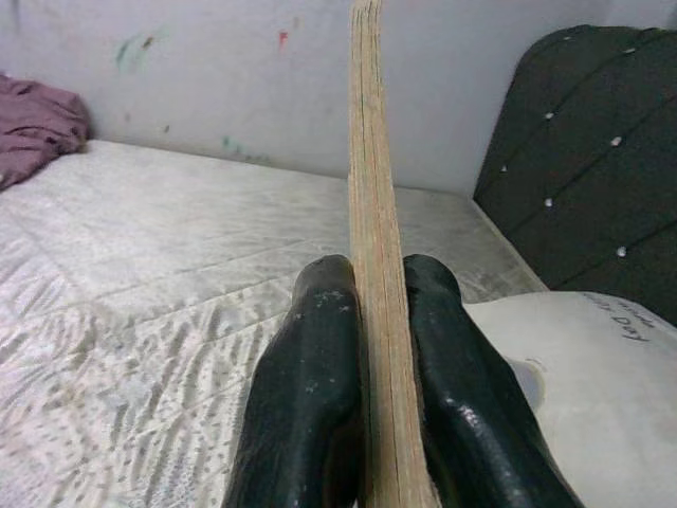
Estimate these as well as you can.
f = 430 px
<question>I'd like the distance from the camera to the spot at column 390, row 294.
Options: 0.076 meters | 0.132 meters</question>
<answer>0.076 meters</answer>
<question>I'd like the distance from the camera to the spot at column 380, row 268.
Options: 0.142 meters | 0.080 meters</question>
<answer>0.080 meters</answer>
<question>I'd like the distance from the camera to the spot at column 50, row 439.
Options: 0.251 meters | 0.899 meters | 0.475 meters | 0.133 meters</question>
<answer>0.475 meters</answer>
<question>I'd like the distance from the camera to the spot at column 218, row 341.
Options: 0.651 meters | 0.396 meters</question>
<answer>0.651 meters</answer>
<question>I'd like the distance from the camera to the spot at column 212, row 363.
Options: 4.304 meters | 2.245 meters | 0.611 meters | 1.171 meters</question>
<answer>0.611 meters</answer>
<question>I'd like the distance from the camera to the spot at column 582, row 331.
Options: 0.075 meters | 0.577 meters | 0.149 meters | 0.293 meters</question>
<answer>0.577 meters</answer>
